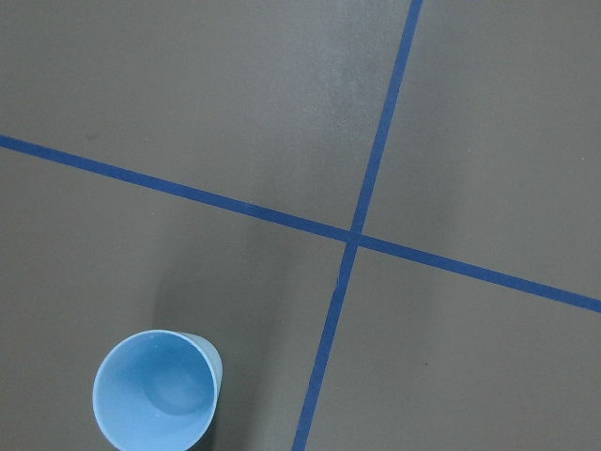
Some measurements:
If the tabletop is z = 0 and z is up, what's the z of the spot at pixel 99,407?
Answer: roughly 8.0 centimetres
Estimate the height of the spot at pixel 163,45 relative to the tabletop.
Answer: roughly 0.0 centimetres
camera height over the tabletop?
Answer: roughly 36.9 centimetres
